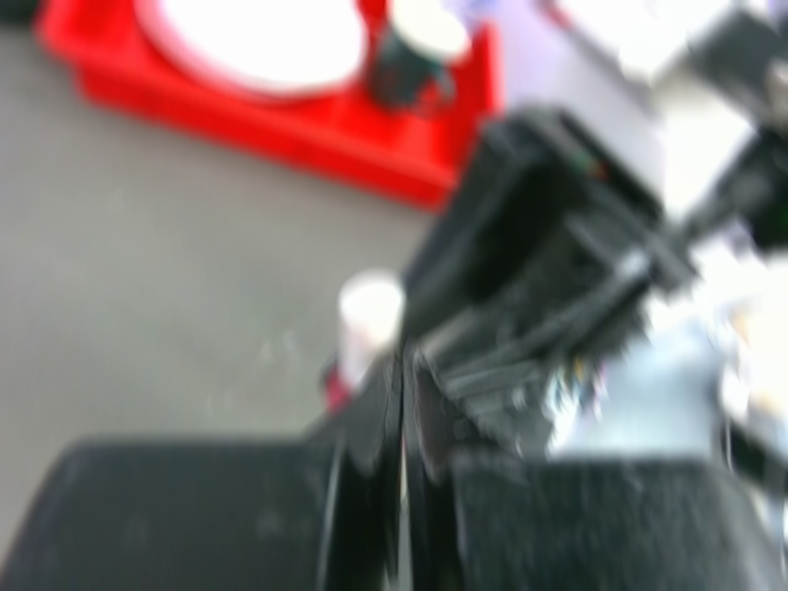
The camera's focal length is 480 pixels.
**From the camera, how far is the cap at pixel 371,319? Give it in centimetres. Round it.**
13 cm

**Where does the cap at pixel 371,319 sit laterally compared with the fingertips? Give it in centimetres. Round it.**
Left: 1 cm

